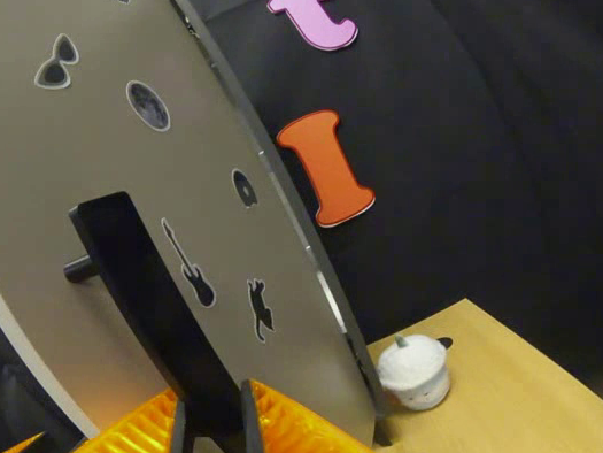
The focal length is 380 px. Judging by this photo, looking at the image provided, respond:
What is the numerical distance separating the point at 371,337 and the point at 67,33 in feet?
3.036

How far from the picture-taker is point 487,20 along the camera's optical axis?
67.8 centimetres

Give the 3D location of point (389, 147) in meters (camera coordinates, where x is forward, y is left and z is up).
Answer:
(0.824, -0.212, 0.202)

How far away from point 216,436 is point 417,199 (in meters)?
0.801

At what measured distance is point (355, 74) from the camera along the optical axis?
31.43 inches

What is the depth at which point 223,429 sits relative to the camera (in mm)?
126

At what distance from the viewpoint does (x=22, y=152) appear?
0.355 feet

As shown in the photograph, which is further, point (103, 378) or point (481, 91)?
point (481, 91)

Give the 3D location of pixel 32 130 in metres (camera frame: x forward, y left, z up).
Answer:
(0.117, 0.108, 0.046)

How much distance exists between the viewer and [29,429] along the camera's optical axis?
1.234 feet

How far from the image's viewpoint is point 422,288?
2.891ft

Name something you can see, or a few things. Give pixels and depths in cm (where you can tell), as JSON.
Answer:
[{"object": "small white lidded jar", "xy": [416, 371], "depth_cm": 53.3}, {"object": "door", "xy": [26, 175], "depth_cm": 10.8}, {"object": "table", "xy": [520, 415]}]

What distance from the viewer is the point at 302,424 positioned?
0.105 meters

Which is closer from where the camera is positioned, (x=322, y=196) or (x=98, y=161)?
(x=98, y=161)

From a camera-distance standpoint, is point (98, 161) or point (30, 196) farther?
point (98, 161)

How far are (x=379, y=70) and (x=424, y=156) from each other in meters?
0.252

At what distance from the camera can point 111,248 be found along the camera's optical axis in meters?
0.106

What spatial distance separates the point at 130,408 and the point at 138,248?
0.071 meters
